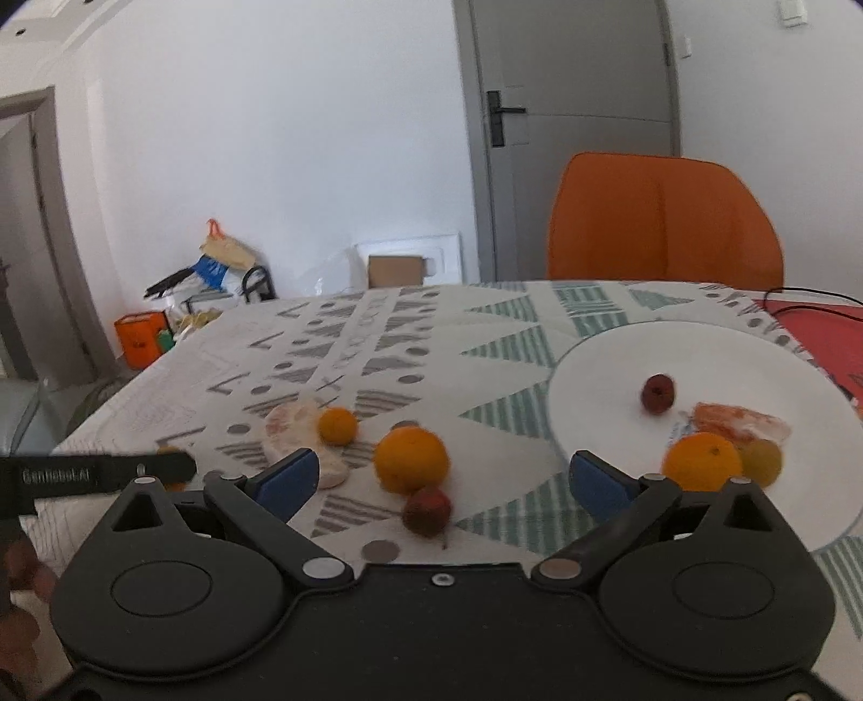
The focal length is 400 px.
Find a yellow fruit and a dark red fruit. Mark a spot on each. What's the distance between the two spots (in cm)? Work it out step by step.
Yellow fruit: pixel (761, 462), depth: about 15.5 cm
Dark red fruit: pixel (427, 510), depth: about 17.4 cm
Gap in the image plane: about 17.2 cm
Depth gap = 17.4 - 15.5 = 1.9 cm
Straight-line distance = sqrt(gap in the image plane^2 + depth gap^2) = sqrt(17.2^2 + 1.9^2) = 17.3 cm
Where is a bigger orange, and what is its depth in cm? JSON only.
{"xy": [411, 459], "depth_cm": 19.3}
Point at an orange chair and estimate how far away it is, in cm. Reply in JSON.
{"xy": [664, 215], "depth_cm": 62.7}
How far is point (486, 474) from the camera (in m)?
0.210
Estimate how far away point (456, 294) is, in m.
0.445
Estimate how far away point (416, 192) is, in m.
1.537
